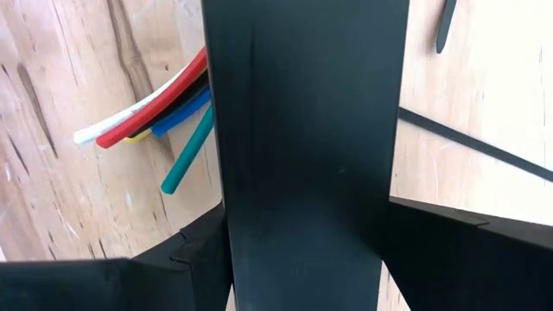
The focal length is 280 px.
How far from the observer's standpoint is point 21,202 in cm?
11.4

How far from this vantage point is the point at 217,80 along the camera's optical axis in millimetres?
69

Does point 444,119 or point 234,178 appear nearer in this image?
point 234,178

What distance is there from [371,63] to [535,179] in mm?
141

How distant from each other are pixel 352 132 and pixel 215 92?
0.037m

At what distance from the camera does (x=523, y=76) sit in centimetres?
13.3

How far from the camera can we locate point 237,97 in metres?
0.070

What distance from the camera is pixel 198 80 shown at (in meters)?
0.111

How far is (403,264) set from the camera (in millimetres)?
82

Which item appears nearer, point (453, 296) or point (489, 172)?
point (453, 296)

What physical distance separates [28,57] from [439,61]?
168mm

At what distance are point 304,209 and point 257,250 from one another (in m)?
0.019

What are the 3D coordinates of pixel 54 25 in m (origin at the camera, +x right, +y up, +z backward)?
(-0.083, 0.049, -0.103)

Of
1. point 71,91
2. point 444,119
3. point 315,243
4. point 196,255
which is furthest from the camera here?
point 444,119

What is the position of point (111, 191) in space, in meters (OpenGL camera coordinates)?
(-0.070, -0.014, -0.118)

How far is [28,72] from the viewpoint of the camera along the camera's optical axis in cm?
10.5

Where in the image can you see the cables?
(152, 117)

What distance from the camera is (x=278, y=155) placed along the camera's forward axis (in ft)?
0.246

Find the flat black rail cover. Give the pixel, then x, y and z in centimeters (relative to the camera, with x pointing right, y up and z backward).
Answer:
[308, 148], at (0.8, 0.3, -7.5)
